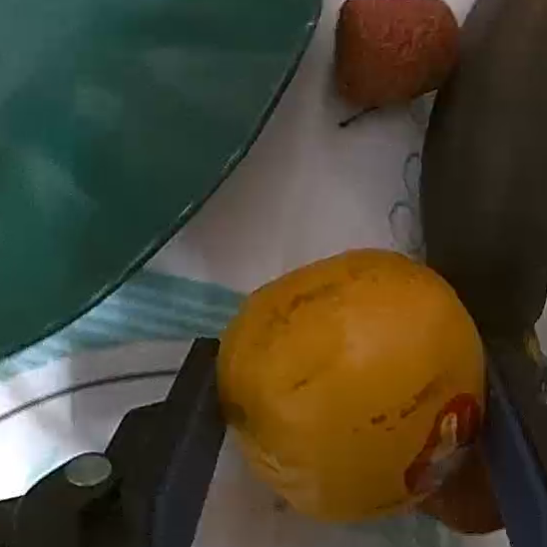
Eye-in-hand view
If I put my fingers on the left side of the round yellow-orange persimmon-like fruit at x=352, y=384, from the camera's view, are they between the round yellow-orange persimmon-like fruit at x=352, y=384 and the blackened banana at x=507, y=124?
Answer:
no
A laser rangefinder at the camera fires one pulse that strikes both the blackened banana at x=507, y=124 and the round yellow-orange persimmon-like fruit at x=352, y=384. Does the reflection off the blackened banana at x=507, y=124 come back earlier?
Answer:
no
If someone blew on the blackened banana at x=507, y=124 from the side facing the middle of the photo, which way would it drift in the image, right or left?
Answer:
right
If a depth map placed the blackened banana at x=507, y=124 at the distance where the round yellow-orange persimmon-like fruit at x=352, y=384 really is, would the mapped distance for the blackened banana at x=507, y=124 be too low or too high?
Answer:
too low
